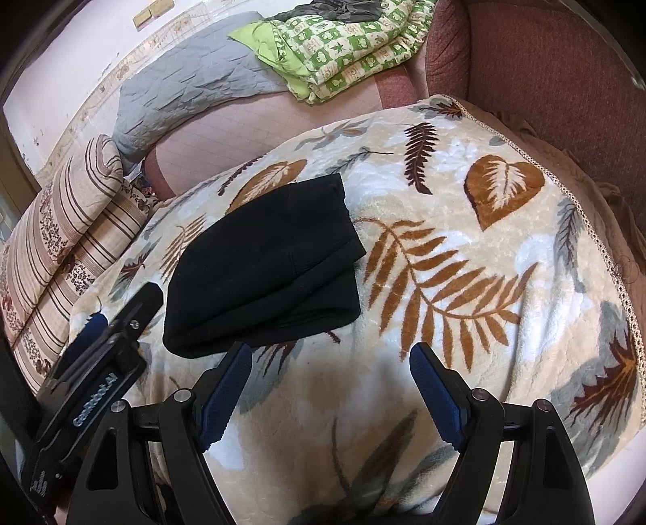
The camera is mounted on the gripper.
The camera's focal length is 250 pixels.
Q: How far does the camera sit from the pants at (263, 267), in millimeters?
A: Maybe 183 millimeters.
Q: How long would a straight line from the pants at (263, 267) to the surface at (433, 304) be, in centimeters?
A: Best guess: 13.4 centimeters.
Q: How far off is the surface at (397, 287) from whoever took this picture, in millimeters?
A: It's roughly 185 millimeters from the lens.
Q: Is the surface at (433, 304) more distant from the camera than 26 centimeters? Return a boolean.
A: False
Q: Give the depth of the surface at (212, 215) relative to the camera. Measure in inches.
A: 15.1 inches or so.
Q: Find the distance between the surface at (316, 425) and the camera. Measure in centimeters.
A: 15.5 centimeters or so.
